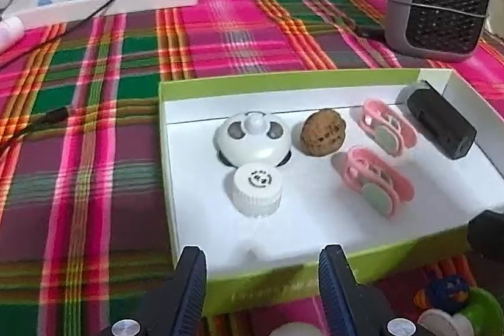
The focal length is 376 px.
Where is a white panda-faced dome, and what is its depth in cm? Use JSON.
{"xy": [253, 137], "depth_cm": 22.6}
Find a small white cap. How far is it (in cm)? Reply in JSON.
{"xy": [257, 190], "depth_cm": 19.5}
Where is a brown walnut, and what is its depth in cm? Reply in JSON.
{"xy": [323, 132], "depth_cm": 22.8}
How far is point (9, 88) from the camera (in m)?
0.284
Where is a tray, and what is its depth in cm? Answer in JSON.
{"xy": [481, 112], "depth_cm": 25.8}
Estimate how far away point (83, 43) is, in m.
0.347
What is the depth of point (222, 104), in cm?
25.6
